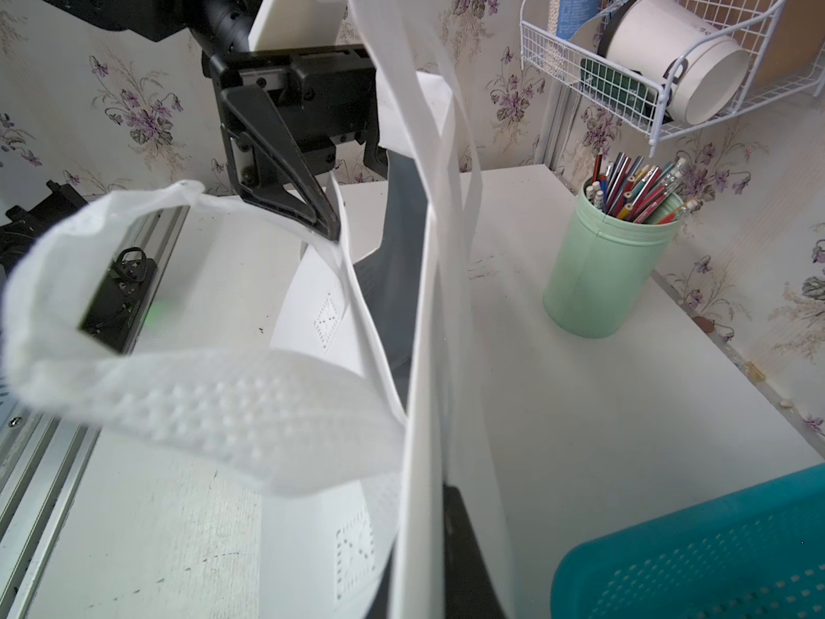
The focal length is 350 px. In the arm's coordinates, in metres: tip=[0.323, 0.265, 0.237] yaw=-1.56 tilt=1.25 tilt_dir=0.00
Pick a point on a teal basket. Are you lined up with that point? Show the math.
Teal basket: pixel (804, 547)
Where the gripper would land if lowered vertically: (418, 615)
Error right in the picture: about 0.316 m
Error up in the picture: about 0.043 m
Picture right, in the arm's axes = (cos(yaw), sin(yaw)) = (cos(-1.56), sin(-1.56)) = (0.011, -1.000)
Picture up, in the arm's axes = (-sin(yaw), cos(yaw)) = (1.000, 0.011)
Move = error right * picture right + error up * picture up = 0.316 * (0.011, -1.000) + 0.043 * (1.000, 0.011) = (0.046, -0.316) m
Target = tip + move = (0.323, 0.265) + (0.046, -0.316) = (0.369, -0.051) m
Distance to move = sqrt(0.046^2 + (-0.316)^2) = 0.319 m
Lined up (within 0.02 m)? 0.319 >= 0.02, so no
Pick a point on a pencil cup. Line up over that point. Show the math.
Pencil cup: pixel (612, 250)
Where the gripper would land if lowered vertically: (418, 615)
Error right in the picture: about 0.189 m
Error up in the picture: about 0.261 m
Picture right, in the arm's axes = (cos(yaw), sin(yaw)) = (cos(-1.56), sin(-1.56)) = (0.011, -1.000)
Picture up, in the arm's axes = (-sin(yaw), cos(yaw)) = (1.000, 0.011)
Move = error right * picture right + error up * picture up = 0.189 * (0.011, -1.000) + 0.261 * (1.000, 0.011) = (0.263, -0.186) m
Target = tip + move = (0.323, 0.265) + (0.263, -0.186) = (0.586, 0.079) m
Distance to move = sqrt(0.263^2 + (-0.186)^2) = 0.322 m
Already lined up (within 0.02 m)? 0.322 >= 0.02, so no
